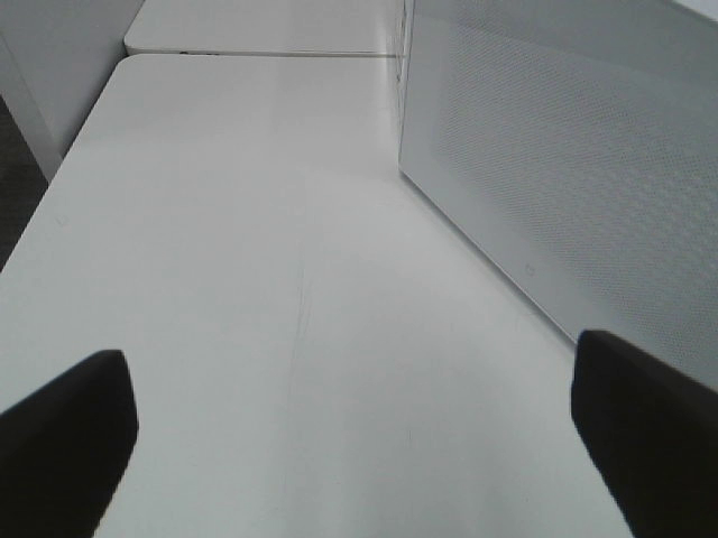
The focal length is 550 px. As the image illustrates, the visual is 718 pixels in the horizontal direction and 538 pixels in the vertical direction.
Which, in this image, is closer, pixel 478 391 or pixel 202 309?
pixel 478 391

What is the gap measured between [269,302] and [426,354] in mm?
135

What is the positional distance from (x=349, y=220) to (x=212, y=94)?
0.270 m

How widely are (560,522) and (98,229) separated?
17.39 inches

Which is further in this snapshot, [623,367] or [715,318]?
[715,318]

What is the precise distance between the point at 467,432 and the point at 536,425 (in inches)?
1.91

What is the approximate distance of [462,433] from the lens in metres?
0.379

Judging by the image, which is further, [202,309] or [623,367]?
[202,309]

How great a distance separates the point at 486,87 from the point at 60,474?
1.216ft

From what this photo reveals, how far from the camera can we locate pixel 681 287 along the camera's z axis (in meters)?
0.316

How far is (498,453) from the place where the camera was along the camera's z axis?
14.57 inches

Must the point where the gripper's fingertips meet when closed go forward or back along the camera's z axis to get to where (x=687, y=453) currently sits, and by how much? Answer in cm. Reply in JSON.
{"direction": "back", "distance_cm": 3.5}

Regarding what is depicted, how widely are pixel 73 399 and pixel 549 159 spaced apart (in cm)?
33.7

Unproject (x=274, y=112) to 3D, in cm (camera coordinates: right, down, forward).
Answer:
(-9.5, -15.2, 64.0)

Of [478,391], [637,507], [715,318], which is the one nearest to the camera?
[637,507]

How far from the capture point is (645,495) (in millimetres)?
98

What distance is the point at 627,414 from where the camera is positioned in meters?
0.101

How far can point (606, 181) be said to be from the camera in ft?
1.100

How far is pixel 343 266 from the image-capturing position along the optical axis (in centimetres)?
48.1

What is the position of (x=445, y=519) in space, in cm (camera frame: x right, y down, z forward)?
(5.4, 16.9, 34.2)

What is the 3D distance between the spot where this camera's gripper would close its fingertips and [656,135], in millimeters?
251

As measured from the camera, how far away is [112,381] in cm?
11.1

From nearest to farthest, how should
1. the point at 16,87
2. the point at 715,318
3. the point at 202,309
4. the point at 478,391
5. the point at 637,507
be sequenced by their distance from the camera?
1. the point at 637,507
2. the point at 715,318
3. the point at 478,391
4. the point at 202,309
5. the point at 16,87

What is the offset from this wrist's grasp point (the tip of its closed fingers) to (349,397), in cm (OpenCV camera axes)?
(-0.5, 7.8, 27.7)

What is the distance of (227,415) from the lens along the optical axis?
1.277 ft

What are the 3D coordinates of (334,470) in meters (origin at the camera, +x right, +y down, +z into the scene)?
(-0.014, 0.147, 0.363)

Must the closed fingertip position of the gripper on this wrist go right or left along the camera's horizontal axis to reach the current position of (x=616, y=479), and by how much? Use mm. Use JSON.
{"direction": "right", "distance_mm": 50}
